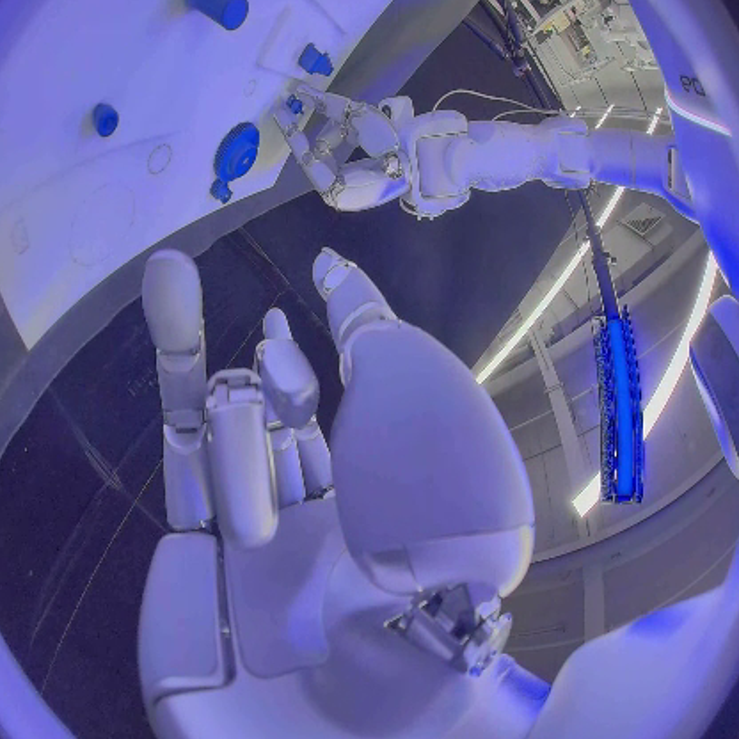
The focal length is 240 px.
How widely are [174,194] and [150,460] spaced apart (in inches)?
25.35

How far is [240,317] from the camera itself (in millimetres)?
772

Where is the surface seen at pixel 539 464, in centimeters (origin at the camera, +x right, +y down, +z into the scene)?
(175.5, 79.3, 207.7)

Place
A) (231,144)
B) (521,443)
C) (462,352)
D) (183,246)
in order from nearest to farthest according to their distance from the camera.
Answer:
1. (231,144)
2. (183,246)
3. (462,352)
4. (521,443)

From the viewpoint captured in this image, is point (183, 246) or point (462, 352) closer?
point (183, 246)

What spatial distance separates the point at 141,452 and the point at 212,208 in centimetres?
60.9

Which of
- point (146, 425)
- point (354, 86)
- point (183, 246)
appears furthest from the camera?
point (146, 425)

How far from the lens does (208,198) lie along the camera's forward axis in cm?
21.4

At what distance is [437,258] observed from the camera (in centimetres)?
92.4

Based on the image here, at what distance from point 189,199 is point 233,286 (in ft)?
2.169

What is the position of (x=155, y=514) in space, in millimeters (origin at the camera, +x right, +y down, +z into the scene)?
(-616, 356, 479)

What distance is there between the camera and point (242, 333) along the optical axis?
77.2 cm

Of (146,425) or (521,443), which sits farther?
(521,443)

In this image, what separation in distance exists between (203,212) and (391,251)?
0.771 meters

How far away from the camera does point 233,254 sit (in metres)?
0.768

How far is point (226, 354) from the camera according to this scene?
72.0 cm

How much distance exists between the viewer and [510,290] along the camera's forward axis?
101.6 centimetres

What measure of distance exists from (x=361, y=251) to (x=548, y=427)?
8.068ft

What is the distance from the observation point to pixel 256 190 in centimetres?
31.6

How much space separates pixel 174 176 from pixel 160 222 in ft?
0.147

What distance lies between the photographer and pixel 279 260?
887 mm

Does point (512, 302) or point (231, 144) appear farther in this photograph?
point (512, 302)

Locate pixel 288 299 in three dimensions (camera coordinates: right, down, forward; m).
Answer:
(-0.333, -0.232, 0.934)
